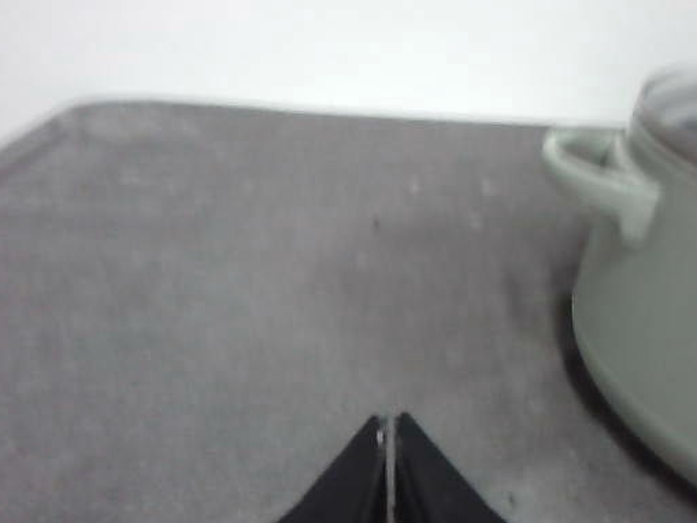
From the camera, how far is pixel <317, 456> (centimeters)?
27.5 centimetres

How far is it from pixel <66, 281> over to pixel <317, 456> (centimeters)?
21.4 centimetres

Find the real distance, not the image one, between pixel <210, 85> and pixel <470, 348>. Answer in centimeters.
50.9 centimetres

